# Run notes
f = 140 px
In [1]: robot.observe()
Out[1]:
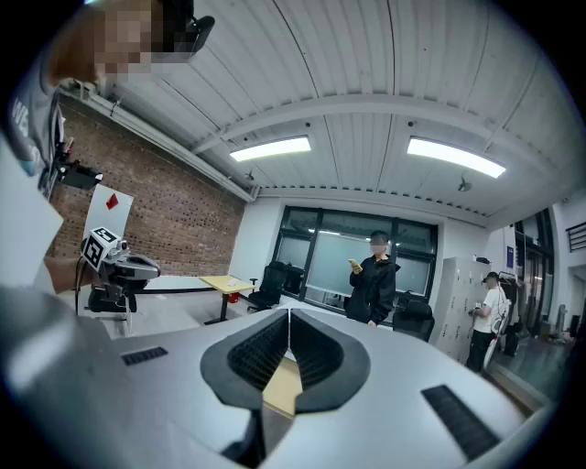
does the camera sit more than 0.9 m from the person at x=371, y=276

Yes.

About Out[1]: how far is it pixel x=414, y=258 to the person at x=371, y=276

About 2.07 m.

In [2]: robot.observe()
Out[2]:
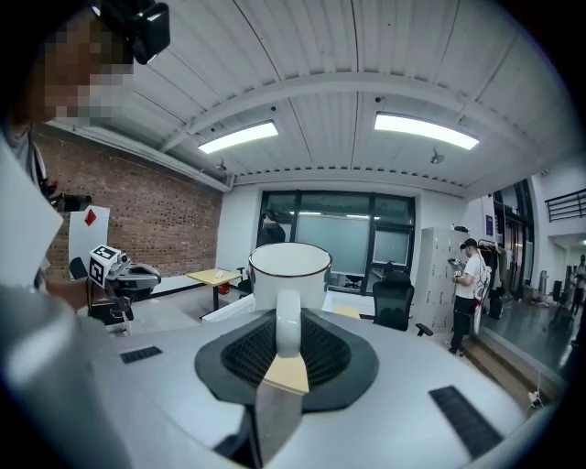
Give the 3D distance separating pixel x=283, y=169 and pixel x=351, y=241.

About 2.18 m.

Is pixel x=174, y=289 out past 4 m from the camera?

No.

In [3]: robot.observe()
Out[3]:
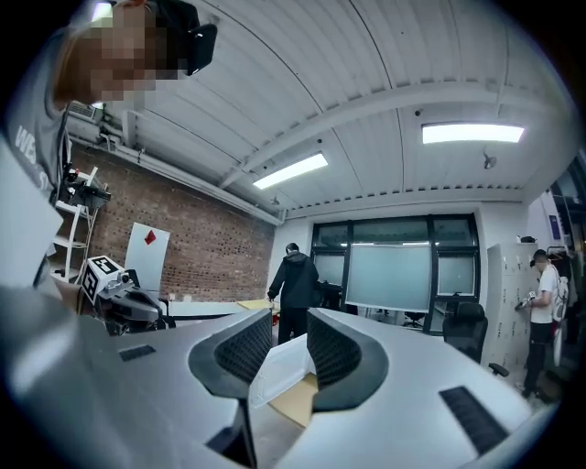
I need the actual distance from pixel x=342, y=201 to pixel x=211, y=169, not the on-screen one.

About 2.76 m.

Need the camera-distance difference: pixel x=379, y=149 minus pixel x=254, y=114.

About 0.21 m.

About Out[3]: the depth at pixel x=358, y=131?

About 1.30 m.

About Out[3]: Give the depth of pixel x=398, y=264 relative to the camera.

About 2.30 m.

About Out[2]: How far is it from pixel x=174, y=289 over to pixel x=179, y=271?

About 0.41 m.

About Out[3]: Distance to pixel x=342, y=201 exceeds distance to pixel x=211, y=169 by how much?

About 0.69 m.

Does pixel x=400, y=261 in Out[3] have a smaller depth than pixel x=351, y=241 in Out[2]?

Yes.

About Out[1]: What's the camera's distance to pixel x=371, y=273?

About 1.26 m.

